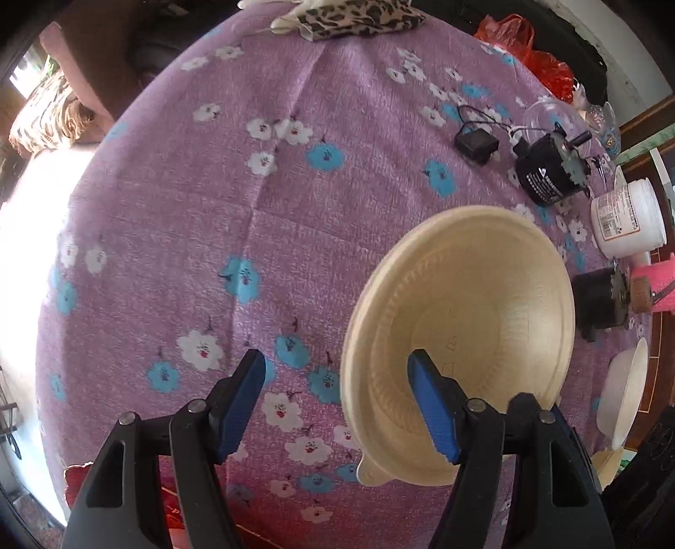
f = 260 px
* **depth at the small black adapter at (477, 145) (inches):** 6.2
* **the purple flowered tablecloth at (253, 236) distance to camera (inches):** 5.5
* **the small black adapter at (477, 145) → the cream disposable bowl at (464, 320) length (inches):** 5.3
